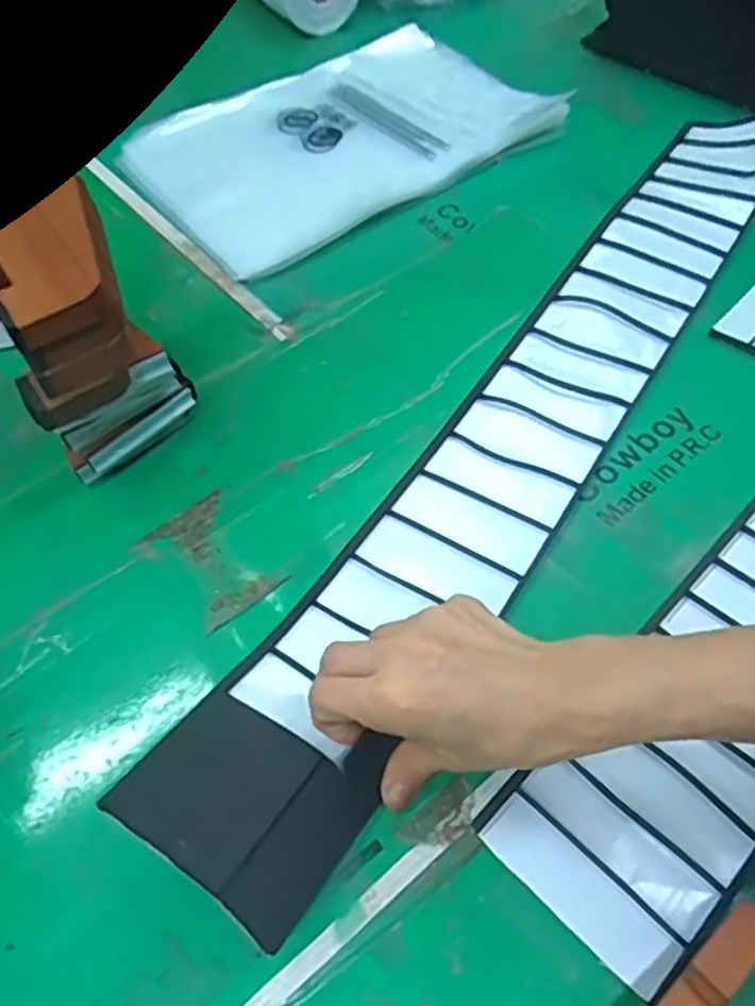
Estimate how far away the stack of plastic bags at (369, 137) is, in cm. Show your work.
Edge pixels: (208, 253), (567, 96)
Actual size ≈ 37.0 cm
Size in pixels = √((567 − 208)² + (253 − 96)²) = 392 px
Focal length ≈ 740 px
Depth = focal length × actual size ÷ size in pixels = 740 × 37.0 ÷ 392 = 69.8 cm
